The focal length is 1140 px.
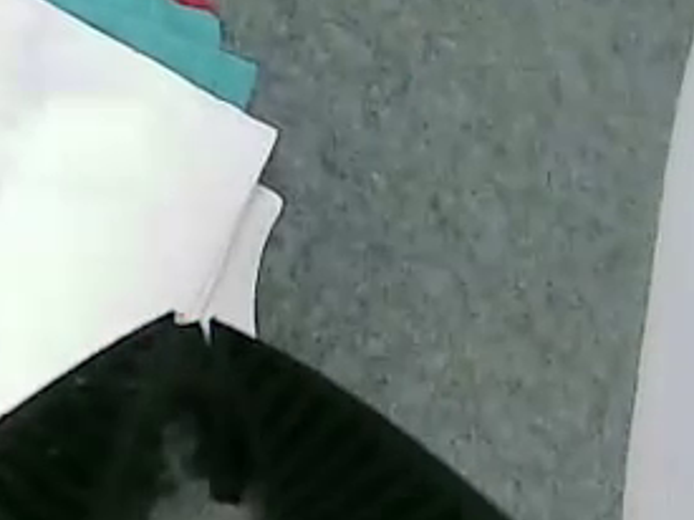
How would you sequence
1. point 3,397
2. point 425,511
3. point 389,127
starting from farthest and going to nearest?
point 389,127 → point 3,397 → point 425,511

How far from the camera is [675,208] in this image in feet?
1.92

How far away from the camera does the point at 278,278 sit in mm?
408

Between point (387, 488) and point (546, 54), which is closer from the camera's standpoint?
point (387, 488)

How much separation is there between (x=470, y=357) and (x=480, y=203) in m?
0.06

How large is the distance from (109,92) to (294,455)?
0.20 meters

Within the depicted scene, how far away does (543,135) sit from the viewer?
0.51 m

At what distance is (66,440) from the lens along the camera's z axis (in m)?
0.11

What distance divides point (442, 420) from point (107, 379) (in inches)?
13.49

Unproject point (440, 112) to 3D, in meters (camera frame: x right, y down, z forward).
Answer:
(0.038, -0.061, 0.469)

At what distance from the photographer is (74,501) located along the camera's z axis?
0.10 meters

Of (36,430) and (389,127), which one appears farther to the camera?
(389,127)

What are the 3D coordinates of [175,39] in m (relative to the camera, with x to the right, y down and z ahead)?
(-0.050, -0.064, 0.329)

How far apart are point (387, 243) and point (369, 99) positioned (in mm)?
57

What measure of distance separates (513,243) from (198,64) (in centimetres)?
20.4

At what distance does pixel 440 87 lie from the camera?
47.1 centimetres

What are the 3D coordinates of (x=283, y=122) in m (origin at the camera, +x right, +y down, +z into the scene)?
(-0.023, -0.050, 0.414)

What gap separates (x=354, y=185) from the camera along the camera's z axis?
1.427 feet

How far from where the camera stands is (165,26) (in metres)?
0.33

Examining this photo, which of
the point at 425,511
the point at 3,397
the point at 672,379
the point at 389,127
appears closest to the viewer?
the point at 425,511

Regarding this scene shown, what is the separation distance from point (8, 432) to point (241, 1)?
316 millimetres

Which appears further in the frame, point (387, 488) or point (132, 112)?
point (132, 112)

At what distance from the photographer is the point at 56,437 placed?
4.39 inches
